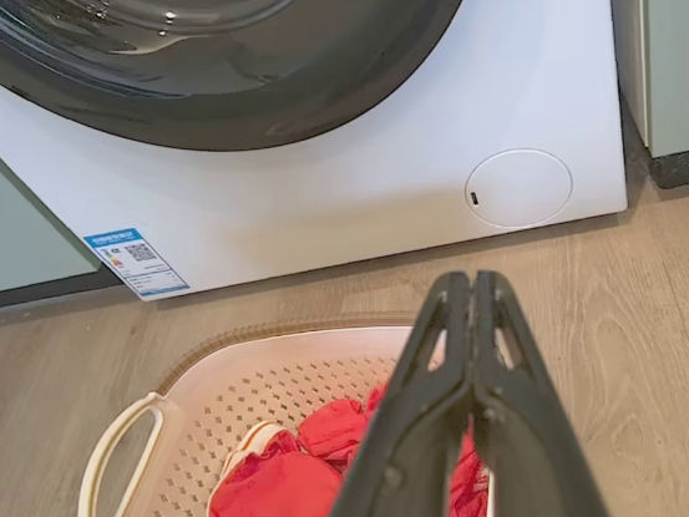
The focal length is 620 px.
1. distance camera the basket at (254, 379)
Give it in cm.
Approx. 58.4 centimeters.
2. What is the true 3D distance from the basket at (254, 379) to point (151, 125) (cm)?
Approx. 24.3 centimeters.
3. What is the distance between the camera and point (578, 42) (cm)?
Approx. 49.4 centimeters.
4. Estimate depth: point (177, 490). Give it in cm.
Approx. 54.0 centimeters.
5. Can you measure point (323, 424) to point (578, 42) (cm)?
Approx. 39.9 centimeters.
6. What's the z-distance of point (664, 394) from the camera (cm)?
Approx. 52.4 centimeters.
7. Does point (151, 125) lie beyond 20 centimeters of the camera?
Yes.
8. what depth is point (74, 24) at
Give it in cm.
Approx. 54.0 centimeters.
